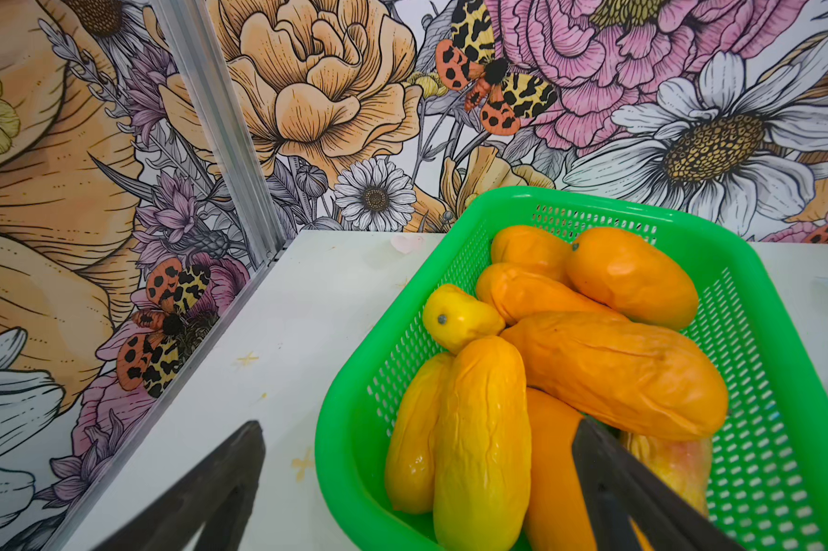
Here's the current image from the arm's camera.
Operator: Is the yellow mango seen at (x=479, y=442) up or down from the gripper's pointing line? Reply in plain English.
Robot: You'd move down.
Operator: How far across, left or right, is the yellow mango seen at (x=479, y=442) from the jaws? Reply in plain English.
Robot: Close to 0.031 m right.
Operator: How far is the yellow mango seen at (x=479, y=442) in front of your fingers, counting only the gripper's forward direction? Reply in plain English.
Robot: Something like 0.052 m.
